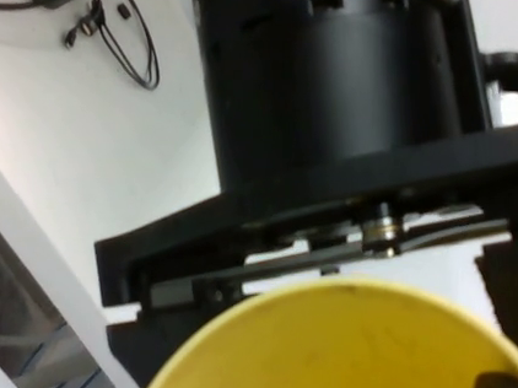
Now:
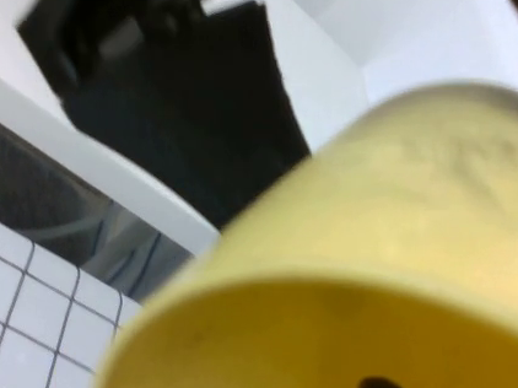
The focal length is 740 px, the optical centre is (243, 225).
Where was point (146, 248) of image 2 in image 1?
[79, 382]
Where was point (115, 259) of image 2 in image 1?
[43, 386]
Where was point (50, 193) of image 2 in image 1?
[2, 301]
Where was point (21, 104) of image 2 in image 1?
[33, 230]
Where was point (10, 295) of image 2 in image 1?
out of view
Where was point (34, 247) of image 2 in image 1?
out of view
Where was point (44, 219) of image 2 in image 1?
out of view
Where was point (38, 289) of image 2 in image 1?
out of view
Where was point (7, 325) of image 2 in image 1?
out of view
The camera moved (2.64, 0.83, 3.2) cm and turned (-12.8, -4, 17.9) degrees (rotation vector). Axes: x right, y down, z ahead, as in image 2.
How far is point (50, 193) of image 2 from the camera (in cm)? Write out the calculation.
Match in image 1: (2, 301)
Lens distortion: small
Without the rotation = (2, 301) rotated by (12.8, 4, -17.9) degrees = (68, 199)
Parallax in x = 68 - 50 = 18 px
Pixels from centre = 68 - 243 = -175 px
Depth = (focal length · move right - pixels from centre · move ahead) / parallax = (740 · 2.64 - (-175) · 3.2) / 18 = (1953.6 - (-560)) / 18 = 2513.6 / 18 = 139.6 cm
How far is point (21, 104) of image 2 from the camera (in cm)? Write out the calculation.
Match in image 1: (33, 230)
Lens distortion: small
Without the rotation = (33, 230) rotated by (12.8, 4, -17.9) degrees = (71, 123)
Parallax in x = 71 - 21 = 50 px
Pixels from centre = 71 - 243 = -172 px
Depth = (focal length · move right - pixels from centre · move ahead) / parallax = (740 · 2.64 - (-172) · 3.2) / 50 = (1953.6 - (-550.4)) / 50 = 2504 / 50 = 50.1 cm
